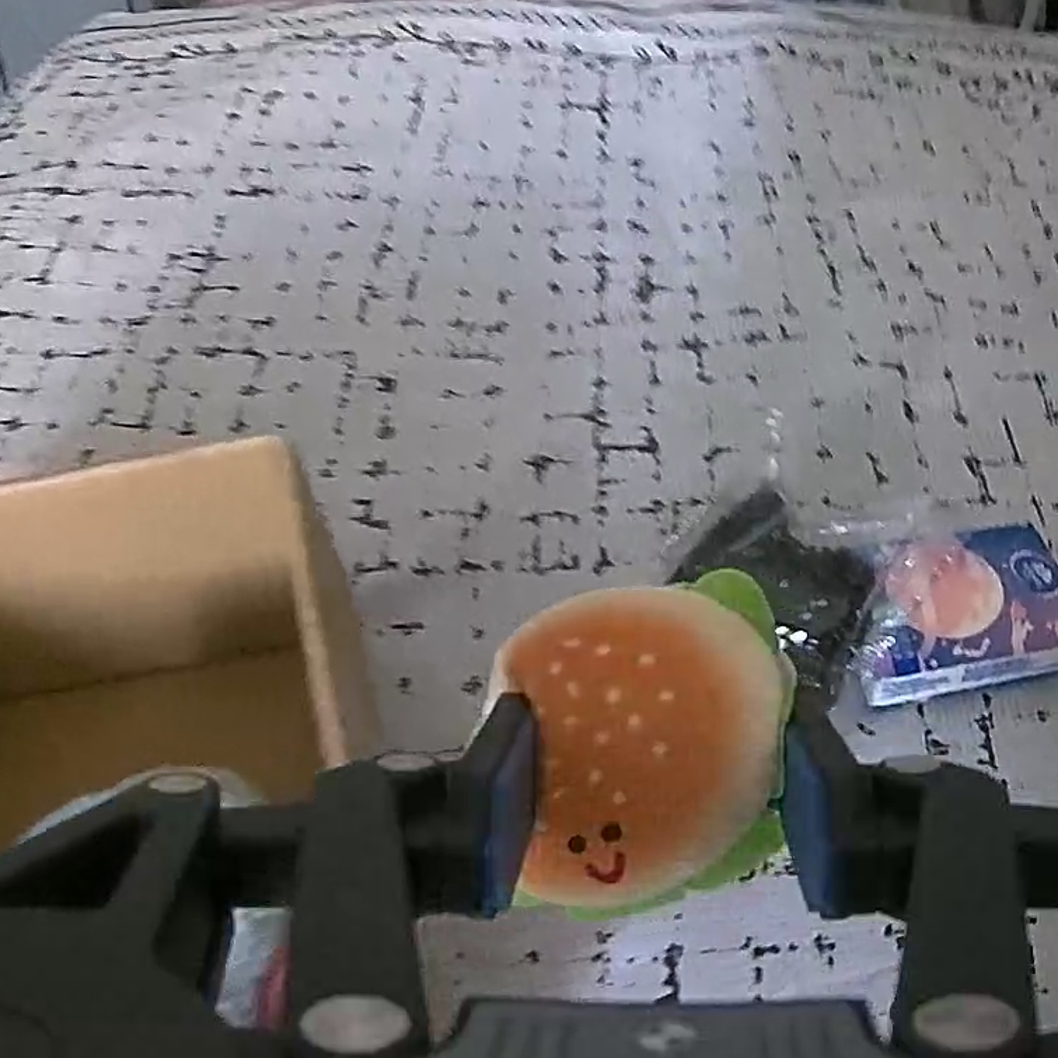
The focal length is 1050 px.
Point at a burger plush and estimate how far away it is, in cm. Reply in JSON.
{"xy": [662, 694], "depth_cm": 13.0}
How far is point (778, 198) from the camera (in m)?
0.475
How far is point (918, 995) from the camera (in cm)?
6.3
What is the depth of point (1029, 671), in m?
0.299
